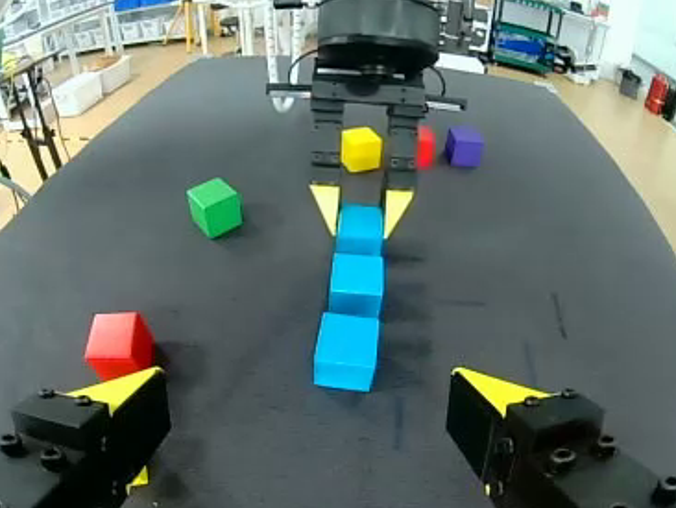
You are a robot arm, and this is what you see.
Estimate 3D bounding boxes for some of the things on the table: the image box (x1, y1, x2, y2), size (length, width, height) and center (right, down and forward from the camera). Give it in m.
- blue cube: [314, 312, 380, 392], [0.030, 0.028, 0.028], [0.005, 0.054, 0.201] m

